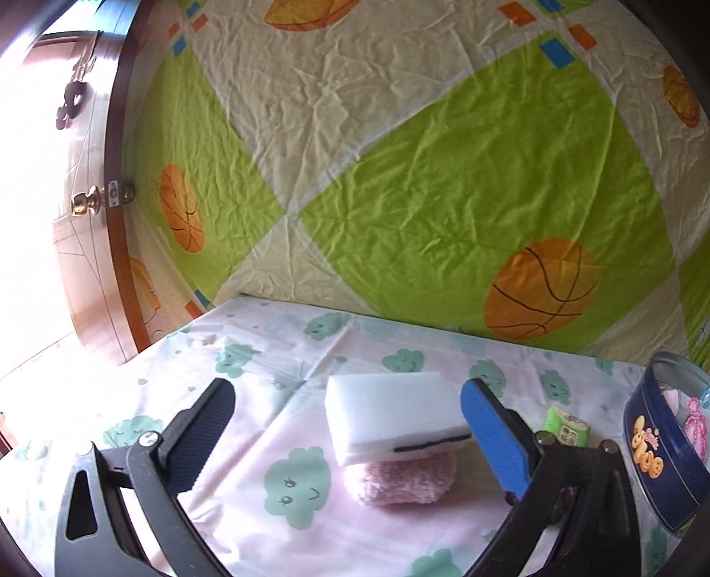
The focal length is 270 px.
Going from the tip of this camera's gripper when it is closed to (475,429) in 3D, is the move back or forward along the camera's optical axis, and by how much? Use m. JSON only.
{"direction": "back", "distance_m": 0.038}

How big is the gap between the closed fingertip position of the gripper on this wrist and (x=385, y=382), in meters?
0.052

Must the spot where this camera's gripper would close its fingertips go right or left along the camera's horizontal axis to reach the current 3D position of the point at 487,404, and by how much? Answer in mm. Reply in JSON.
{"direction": "right", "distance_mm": 53}

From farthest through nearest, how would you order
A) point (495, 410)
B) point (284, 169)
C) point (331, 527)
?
point (284, 169)
point (331, 527)
point (495, 410)

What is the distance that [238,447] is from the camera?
0.176 metres

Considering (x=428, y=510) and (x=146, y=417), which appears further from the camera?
(x=146, y=417)

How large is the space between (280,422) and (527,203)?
31.1 centimetres

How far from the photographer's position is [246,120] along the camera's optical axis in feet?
0.912

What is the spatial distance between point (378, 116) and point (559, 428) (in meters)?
0.337

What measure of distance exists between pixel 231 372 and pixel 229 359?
2.5 centimetres

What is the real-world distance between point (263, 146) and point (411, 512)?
1.288 ft

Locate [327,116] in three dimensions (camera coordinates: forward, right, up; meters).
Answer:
(0.249, -0.022, 0.206)

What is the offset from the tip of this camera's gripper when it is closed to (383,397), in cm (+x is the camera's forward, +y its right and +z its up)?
(2.8, 2.3, -2.3)

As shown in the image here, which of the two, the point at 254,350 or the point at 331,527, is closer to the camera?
the point at 331,527

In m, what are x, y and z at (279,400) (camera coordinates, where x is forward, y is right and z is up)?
(0.228, -0.060, -0.087)

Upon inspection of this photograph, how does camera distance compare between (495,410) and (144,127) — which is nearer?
(495,410)

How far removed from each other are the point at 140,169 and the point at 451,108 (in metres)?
0.585

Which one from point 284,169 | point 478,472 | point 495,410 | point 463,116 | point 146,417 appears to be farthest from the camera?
point 284,169

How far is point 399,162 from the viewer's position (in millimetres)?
248

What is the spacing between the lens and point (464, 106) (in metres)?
0.199

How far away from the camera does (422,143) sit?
0.232m

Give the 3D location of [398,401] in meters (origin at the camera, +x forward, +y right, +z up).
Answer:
(0.157, 0.031, -0.060)

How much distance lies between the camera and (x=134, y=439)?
15.6 centimetres

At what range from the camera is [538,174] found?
200 mm

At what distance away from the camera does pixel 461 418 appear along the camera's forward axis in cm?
14.6

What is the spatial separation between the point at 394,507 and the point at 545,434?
12.2 centimetres

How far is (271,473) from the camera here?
6.20 inches
